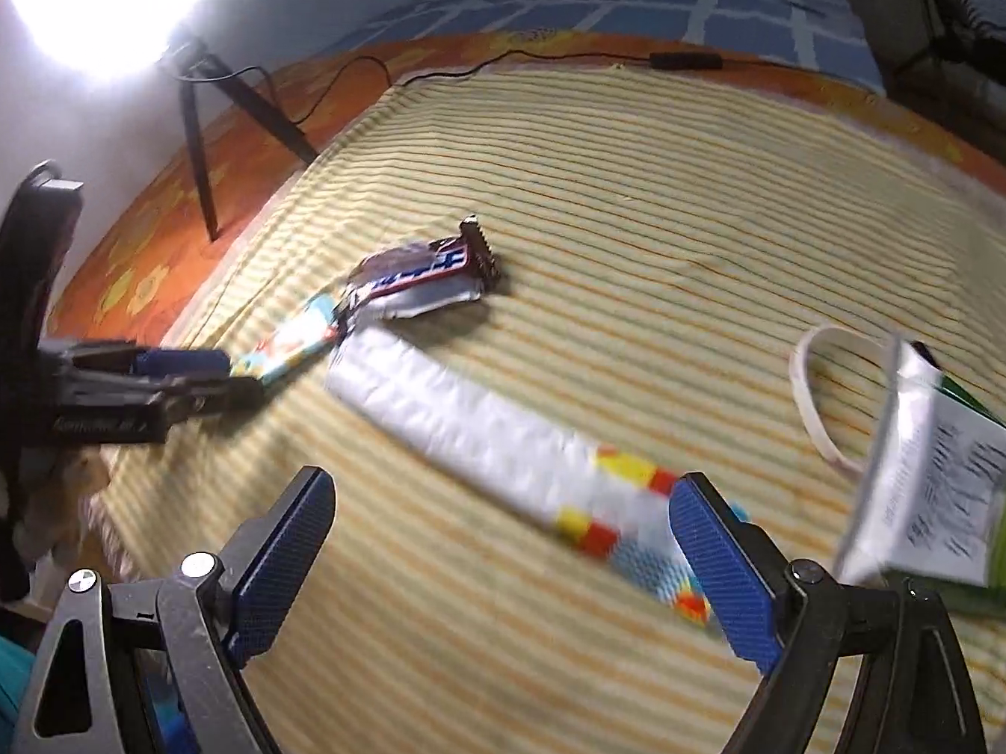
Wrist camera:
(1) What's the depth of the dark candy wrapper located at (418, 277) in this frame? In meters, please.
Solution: Approximately 0.223 meters
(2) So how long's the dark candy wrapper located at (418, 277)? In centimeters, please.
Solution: Approximately 8.3 centimeters
